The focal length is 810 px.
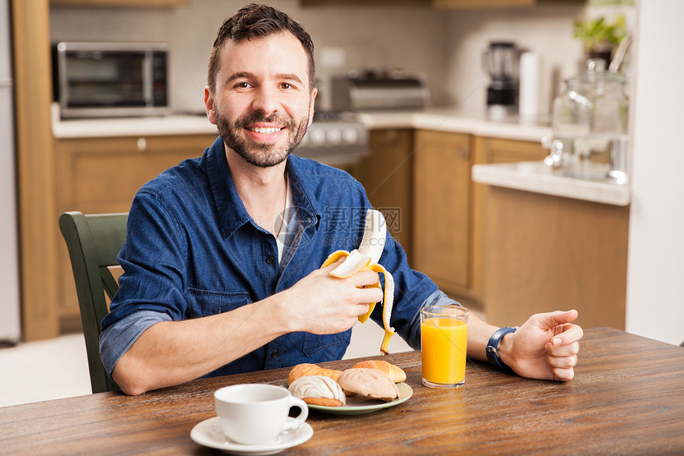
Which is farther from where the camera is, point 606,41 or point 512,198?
point 606,41

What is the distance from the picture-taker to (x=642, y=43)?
2006 millimetres

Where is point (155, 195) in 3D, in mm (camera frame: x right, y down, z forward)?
(-275, -47, 1190)

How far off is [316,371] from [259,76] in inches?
17.5

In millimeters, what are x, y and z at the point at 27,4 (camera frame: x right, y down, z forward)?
(-1198, -851, 3073)

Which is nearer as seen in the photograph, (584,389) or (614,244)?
(584,389)

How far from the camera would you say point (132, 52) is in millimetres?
3503

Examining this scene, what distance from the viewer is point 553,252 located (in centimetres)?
230

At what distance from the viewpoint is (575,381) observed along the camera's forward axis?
3.52 feet

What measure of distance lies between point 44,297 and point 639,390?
275 centimetres

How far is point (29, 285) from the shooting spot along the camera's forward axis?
3.24m

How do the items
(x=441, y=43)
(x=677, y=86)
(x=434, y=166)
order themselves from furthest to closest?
(x=441, y=43) → (x=434, y=166) → (x=677, y=86)

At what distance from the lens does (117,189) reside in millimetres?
3315

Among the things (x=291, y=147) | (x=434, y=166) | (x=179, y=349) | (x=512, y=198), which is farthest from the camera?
(x=434, y=166)

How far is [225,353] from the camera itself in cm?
106

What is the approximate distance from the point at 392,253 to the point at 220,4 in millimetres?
3063

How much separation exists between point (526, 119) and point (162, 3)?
1717 millimetres

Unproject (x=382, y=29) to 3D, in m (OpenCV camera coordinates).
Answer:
(0.23, -1.12, 4.55)

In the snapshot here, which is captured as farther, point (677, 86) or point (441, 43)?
point (441, 43)

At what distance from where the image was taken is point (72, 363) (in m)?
3.01

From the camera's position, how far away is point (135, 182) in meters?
3.34

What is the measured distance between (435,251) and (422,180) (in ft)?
1.14

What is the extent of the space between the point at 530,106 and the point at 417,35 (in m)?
1.11
